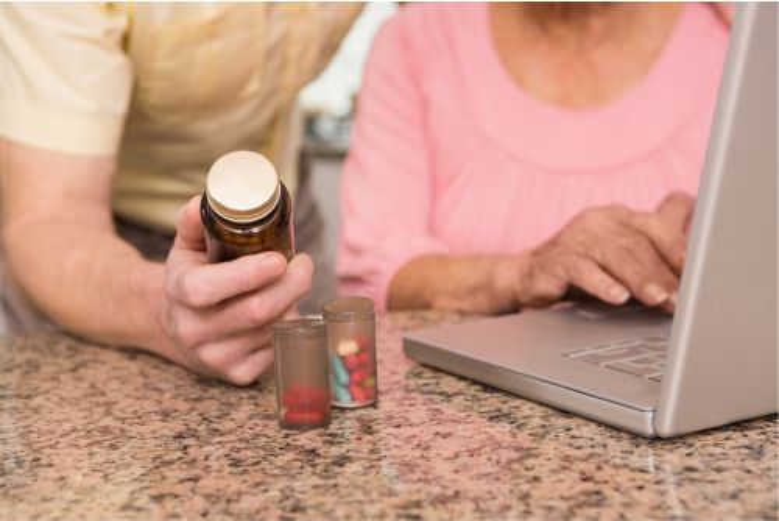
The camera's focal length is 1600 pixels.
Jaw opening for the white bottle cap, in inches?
1.6 inches

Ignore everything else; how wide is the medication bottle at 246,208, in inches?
2.1 inches

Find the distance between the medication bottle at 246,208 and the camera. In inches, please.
36.2 inches

